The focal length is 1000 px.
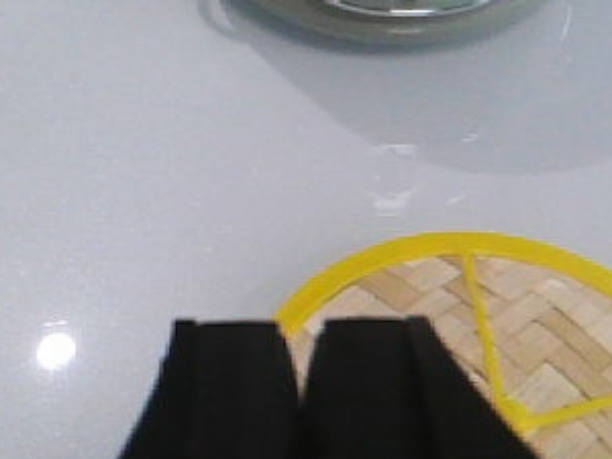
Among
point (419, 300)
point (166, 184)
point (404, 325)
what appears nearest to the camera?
point (404, 325)

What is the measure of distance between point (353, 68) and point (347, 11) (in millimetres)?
51

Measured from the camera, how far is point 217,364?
0.356ft

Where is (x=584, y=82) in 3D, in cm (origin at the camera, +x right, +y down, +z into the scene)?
(16.1, -8.5, 58.0)

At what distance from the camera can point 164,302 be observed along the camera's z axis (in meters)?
0.484

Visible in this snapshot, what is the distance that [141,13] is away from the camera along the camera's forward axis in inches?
23.95

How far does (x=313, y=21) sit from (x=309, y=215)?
119 millimetres

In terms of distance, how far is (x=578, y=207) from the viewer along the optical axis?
1.723 ft

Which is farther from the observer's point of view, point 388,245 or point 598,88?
point 598,88

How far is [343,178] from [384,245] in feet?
0.206

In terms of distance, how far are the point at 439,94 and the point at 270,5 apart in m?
0.111

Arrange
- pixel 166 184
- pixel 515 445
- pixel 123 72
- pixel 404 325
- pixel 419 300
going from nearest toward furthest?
1. pixel 515 445
2. pixel 404 325
3. pixel 419 300
4. pixel 166 184
5. pixel 123 72

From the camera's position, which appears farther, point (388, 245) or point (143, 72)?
point (143, 72)

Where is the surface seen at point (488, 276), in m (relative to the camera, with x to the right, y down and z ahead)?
(0.084, 0.021, 0.467)

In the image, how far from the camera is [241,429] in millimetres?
97

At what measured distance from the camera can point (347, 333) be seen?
0.388 feet

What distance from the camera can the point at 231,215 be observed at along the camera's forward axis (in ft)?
1.692

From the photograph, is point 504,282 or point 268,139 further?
point 268,139

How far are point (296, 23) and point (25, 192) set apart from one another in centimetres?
18.0

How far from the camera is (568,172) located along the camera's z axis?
53.9cm

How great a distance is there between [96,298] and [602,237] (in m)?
0.253

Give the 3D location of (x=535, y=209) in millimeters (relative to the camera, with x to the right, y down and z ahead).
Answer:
(119, -11, 524)

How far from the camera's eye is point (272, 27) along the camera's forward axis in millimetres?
603
